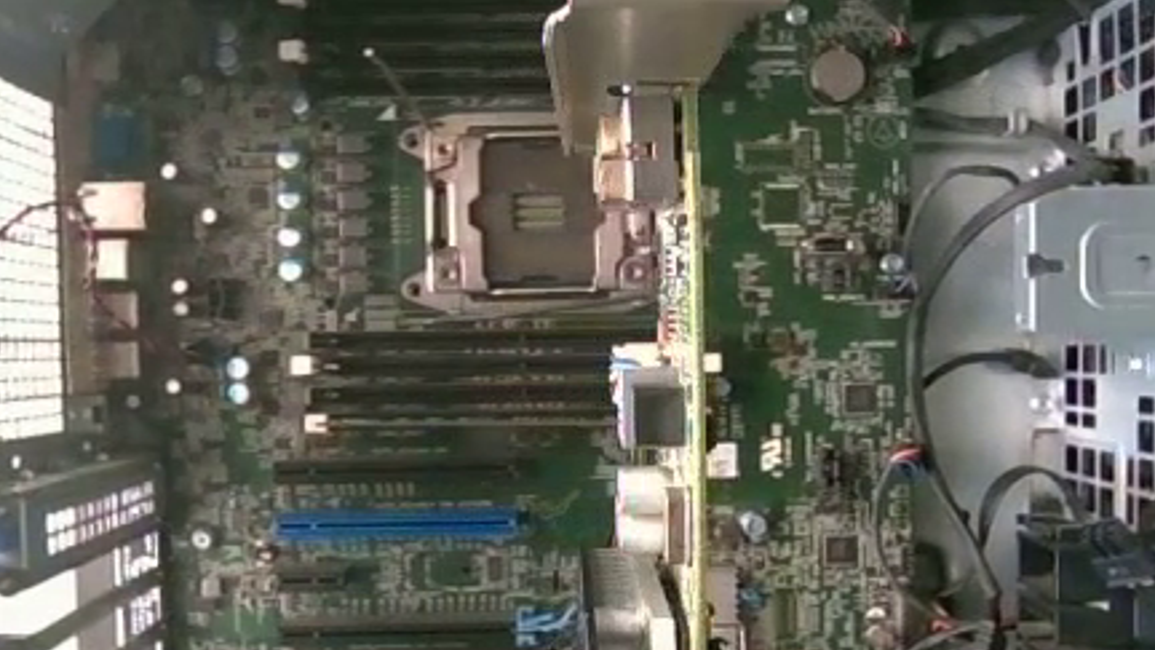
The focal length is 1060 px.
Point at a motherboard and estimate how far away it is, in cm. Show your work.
Position in the image: (399, 322)
Edges: (122, 407), (898, 348)
Size in the image = sqrt((898 - 122)^2 + (407 - 348)^2) = 778 px
Physical size: about 29.2 cm
Distance = focal length * physical size / size in the image = 1060 * 29.2 / 778 = 39.8 cm
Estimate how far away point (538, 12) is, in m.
0.393
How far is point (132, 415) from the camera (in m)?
0.388
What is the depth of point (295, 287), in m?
0.396
